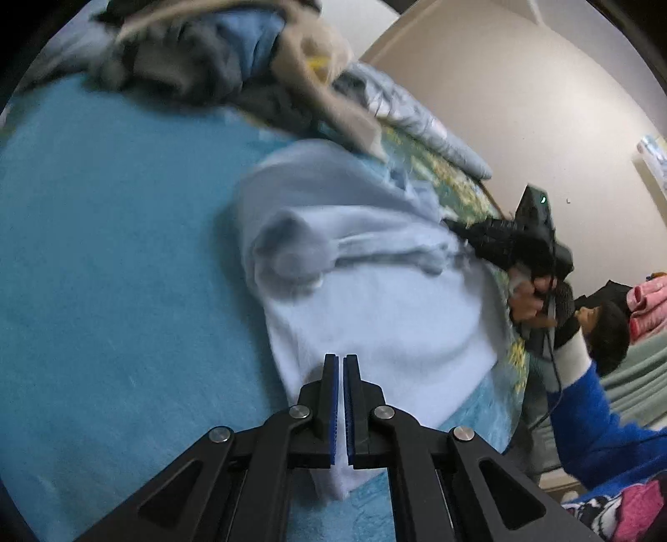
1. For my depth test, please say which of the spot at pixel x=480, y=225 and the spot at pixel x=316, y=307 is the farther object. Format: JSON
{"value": "spot at pixel x=480, y=225"}
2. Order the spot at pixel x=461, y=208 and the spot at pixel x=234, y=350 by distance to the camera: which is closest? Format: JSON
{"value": "spot at pixel x=234, y=350"}
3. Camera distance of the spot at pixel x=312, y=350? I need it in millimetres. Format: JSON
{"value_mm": 138}
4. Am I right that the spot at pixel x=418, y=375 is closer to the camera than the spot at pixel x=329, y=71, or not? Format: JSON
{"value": true}
